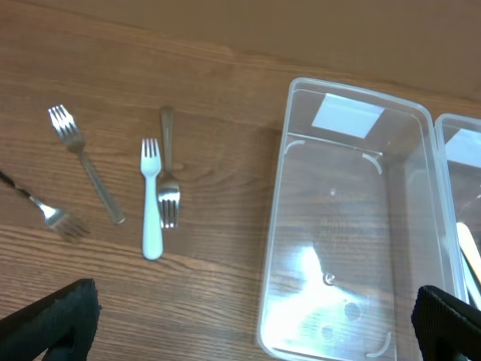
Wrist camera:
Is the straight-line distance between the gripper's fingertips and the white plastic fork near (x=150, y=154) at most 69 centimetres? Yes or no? yes
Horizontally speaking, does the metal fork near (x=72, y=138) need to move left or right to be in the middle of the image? right
